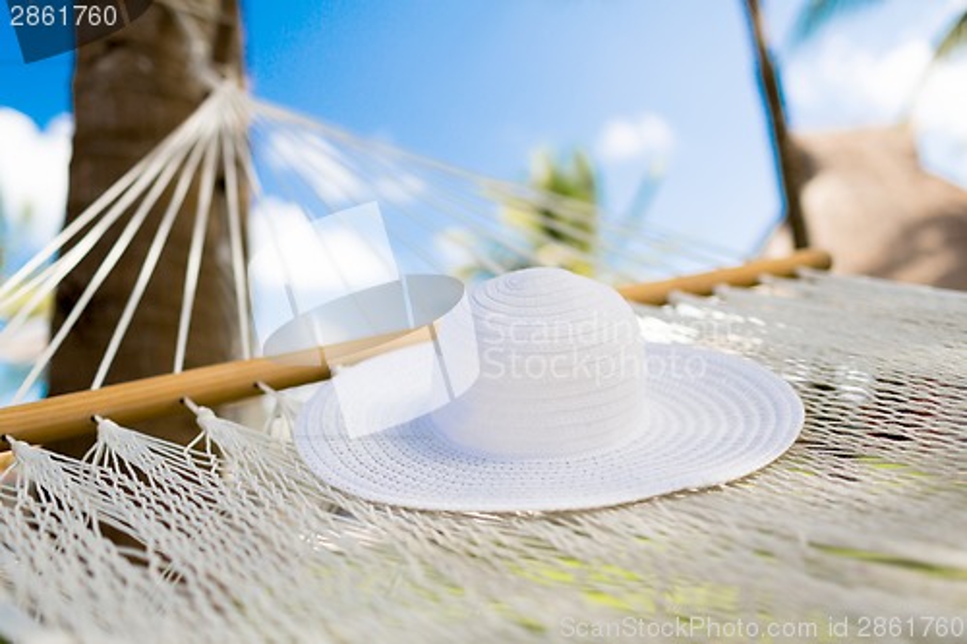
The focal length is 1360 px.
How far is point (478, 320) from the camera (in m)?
1.049
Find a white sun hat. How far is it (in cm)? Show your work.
Pixel: (557, 412)
Endpoints: (294, 436), (793, 393)
Size in pixels = √((793 − 294)² + (436 − 393)²) = 501 px
True size ≈ 38.1 cm
Depth = focal length × true size ÷ size in pixels = 1360 × 38.1 ÷ 501 = 103.4 cm
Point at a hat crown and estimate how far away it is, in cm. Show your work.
Pixel: (548, 368)
Endpoints: (476, 451), (615, 292)
Size in pixels = √((615 − 476)² + (451 − 292)²) = 211 px
True size ≈ 16.0 cm
Depth = focal length × true size ÷ size in pixels = 1360 × 16.0 ÷ 211 = 103.1 cm
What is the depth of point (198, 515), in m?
0.962
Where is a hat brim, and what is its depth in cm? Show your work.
Pixel: (646, 465)
Endpoints: (318, 472), (801, 418)
Size in pixels = √((801 − 318)² + (472 − 418)²) = 486 px
True size ≈ 36.9 cm
Depth = focal length × true size ÷ size in pixels = 1360 × 36.9 ÷ 486 = 103.3 cm
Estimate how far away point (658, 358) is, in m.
1.190
